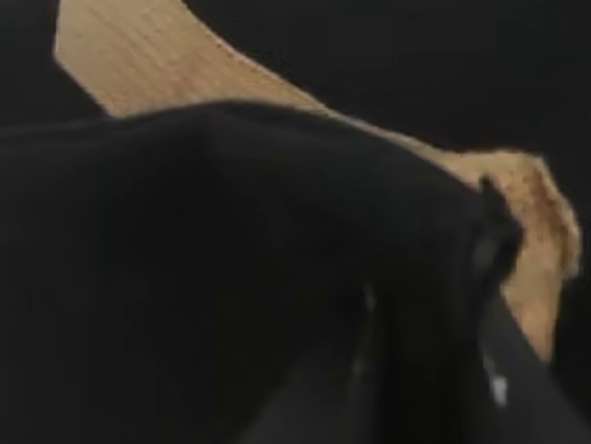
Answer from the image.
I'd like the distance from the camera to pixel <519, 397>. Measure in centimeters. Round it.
around 8 cm
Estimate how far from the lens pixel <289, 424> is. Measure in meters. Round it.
around 0.09 m
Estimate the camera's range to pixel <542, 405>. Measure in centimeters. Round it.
around 8 cm
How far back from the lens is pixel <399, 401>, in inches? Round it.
around 4 in
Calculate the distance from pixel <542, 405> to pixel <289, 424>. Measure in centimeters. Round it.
around 2 cm
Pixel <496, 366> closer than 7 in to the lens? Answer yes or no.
yes
